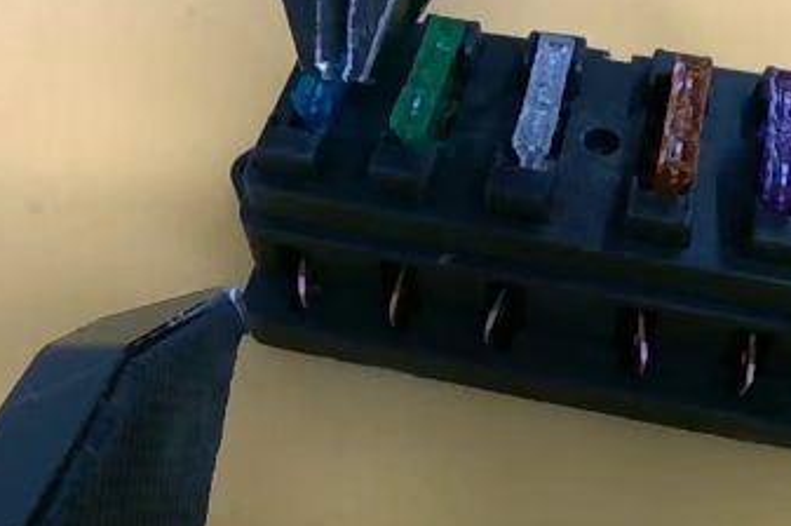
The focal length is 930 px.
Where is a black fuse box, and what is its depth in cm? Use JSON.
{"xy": [564, 285], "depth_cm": 11.7}
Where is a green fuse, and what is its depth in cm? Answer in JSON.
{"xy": [418, 111], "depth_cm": 11.8}
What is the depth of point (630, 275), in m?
0.12
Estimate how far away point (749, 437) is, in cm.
12.6
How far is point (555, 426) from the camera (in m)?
0.13
